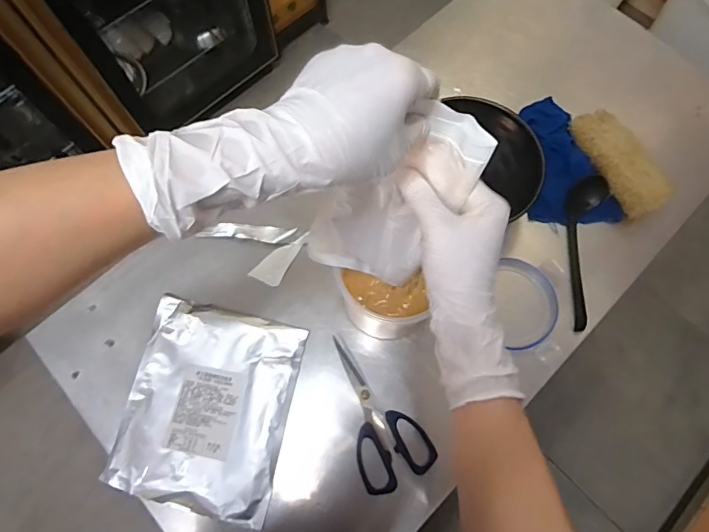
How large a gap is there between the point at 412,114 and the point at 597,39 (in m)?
0.687

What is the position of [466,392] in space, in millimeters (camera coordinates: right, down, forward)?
(75, 85, 320)

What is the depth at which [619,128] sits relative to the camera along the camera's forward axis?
2.162ft

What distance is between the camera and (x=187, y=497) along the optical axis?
555 mm

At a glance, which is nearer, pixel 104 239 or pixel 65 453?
pixel 104 239

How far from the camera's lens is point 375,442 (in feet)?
1.870

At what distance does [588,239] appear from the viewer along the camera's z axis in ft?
2.153

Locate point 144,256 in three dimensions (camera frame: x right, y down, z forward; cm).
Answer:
(-28.9, -1.4, 64.8)

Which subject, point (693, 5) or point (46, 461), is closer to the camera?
point (693, 5)

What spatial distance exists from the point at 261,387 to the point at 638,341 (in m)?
1.301

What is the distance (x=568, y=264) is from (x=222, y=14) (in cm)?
131.1

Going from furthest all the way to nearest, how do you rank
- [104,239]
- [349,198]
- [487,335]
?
1. [349,198]
2. [487,335]
3. [104,239]

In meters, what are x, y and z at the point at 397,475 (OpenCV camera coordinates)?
(0.050, 0.243, 0.558)

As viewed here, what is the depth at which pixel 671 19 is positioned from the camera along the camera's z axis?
1.317 m

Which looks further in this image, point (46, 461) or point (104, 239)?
point (46, 461)

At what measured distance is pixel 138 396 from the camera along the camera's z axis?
1.931 feet

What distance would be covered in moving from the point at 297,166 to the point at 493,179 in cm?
43.4

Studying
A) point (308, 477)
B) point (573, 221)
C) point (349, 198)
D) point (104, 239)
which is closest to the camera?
point (104, 239)

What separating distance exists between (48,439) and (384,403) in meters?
1.343

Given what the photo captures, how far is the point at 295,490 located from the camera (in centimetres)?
56.5

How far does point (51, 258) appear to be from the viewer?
0.657 feet

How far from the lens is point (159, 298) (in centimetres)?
62.2

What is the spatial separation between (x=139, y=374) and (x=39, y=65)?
3.099ft
